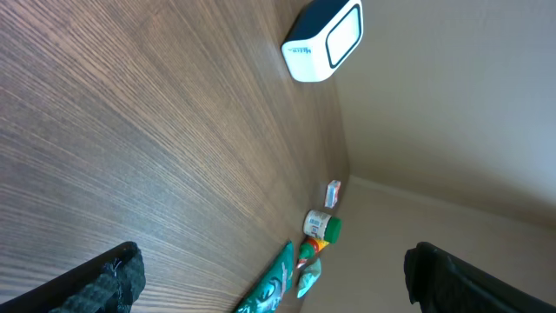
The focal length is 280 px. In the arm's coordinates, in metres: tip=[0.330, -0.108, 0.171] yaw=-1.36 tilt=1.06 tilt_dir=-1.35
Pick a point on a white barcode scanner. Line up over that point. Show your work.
White barcode scanner: at (325, 35)
Going straight down, the gripper lands at: (21, 145)
Error right in the image ≈ 0.349 m
Error up in the image ≈ 0.056 m
Image right, in the arm's axes = (cos(yaw), sin(yaw)) = (cos(-1.36), sin(-1.36)) = (0.209, -0.978)
Image up, in the arm's axes = (-sin(yaw), cos(yaw)) = (0.978, 0.209)
Move = error right · image right + error up · image up = 0.349 · (0.209, -0.978) + 0.056 · (0.978, 0.209) = (0.128, -0.330) m
Goal = tip + move = (0.330, -0.108) + (0.128, -0.330) = (0.458, -0.438) m
Distance to move = √(0.128² + (-0.330)²) = 0.354 m
Lined up before the move (within 0.02 m)? 0.354 ≥ 0.02, so no
